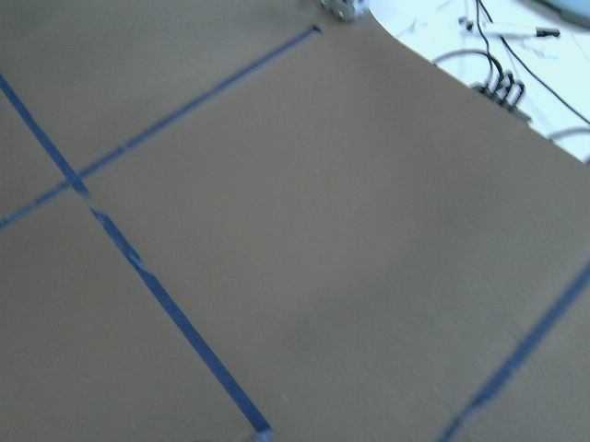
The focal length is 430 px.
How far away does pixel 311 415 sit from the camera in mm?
318

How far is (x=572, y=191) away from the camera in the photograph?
16.34 inches

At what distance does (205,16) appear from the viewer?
22.10 inches

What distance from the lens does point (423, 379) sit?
0.33 metres

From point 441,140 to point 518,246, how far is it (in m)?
0.13

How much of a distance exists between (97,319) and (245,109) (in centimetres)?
26.4

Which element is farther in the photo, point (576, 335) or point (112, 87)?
point (112, 87)

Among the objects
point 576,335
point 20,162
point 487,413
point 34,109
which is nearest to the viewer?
point 487,413

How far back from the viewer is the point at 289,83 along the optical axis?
49.6 centimetres

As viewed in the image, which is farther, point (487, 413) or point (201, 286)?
point (201, 286)

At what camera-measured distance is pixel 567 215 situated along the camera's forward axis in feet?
1.32

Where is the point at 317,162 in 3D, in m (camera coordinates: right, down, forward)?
(0.022, -0.059, 0.438)

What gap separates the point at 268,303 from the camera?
363 mm

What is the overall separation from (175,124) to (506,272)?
363 mm

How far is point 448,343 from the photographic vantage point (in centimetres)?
34.5

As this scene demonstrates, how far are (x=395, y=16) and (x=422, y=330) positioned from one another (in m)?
0.57

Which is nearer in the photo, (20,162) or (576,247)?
(576,247)

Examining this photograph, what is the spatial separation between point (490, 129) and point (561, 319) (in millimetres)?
207

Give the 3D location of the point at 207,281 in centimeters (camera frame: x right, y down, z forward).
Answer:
(-7.7, 5.4, 37.4)

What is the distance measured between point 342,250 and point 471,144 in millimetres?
187

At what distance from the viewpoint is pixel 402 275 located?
375 millimetres

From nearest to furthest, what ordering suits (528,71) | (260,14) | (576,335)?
1. (576,335)
2. (260,14)
3. (528,71)

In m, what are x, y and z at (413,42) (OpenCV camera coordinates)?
(0.187, -0.282, 0.679)
